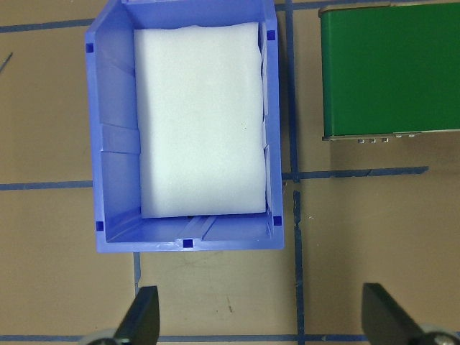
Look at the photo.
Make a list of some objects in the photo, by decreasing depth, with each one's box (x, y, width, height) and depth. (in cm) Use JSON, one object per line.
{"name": "white foam sheet", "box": [134, 23, 131, 195], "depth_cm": 45.2}
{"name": "green box", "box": [320, 3, 140, 136], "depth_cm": 39.4}
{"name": "blue plastic bin", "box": [86, 0, 198, 252], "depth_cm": 39.1}

